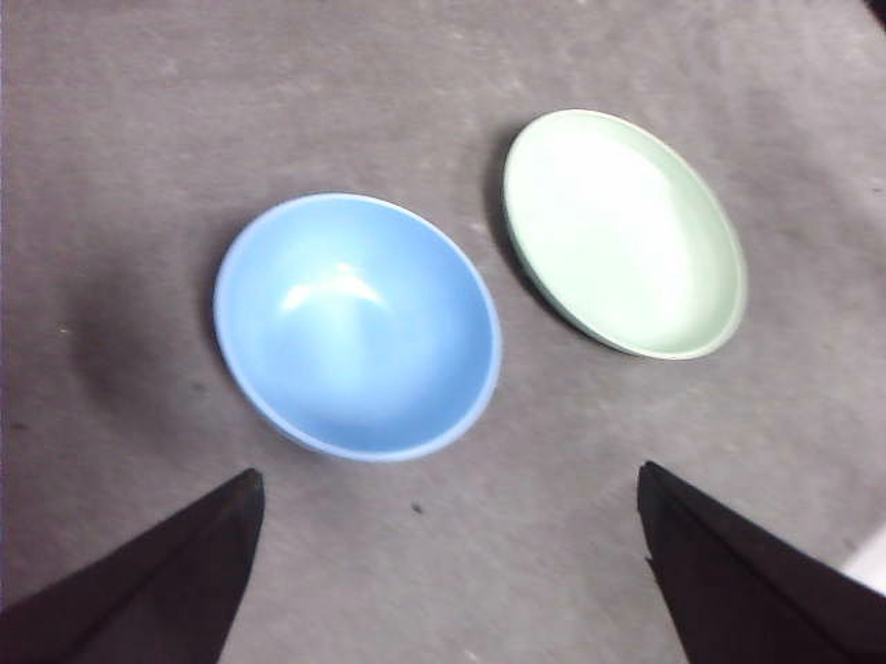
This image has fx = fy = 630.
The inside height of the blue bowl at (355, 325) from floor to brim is 4.7 cm.
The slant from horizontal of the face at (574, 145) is 29°.
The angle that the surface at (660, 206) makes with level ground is 16°.
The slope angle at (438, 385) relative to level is 46°.
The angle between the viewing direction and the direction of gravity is 34°.
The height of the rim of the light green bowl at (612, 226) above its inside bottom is 2.2 cm.
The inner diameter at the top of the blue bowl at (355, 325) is 13.2 cm.
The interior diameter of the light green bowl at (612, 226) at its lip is 18.6 cm.
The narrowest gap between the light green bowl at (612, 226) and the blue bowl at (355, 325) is 6.5 cm.
